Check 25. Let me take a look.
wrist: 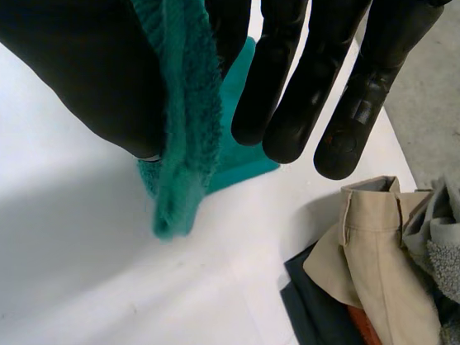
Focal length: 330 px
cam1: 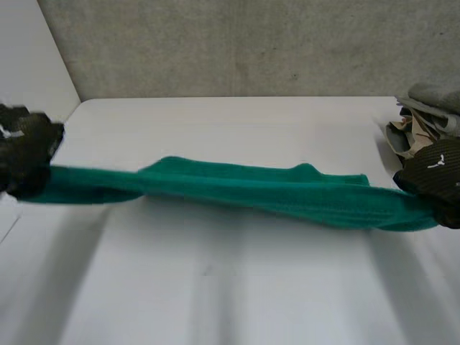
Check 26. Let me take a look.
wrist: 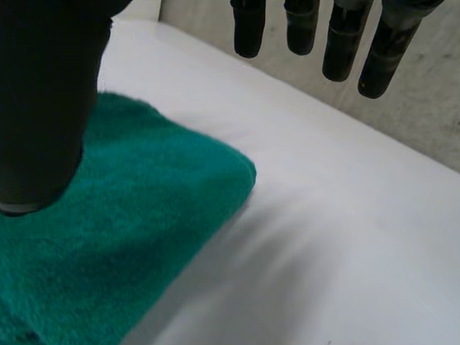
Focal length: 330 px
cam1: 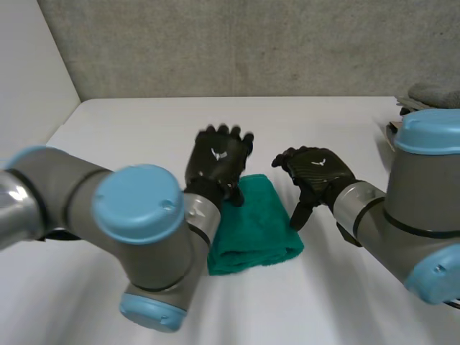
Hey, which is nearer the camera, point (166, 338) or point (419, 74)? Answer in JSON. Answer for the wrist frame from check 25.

{"result": "point (166, 338)"}

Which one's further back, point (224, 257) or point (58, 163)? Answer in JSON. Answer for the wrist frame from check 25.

{"result": "point (224, 257)"}

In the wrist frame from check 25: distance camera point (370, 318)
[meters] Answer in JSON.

{"result_m": 0.297}

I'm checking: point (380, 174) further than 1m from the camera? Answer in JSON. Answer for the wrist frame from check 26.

{"result": false}

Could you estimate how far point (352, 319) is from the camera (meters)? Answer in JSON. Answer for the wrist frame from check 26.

{"result_m": 0.223}

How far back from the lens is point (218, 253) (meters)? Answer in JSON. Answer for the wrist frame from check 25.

{"result_m": 0.332}

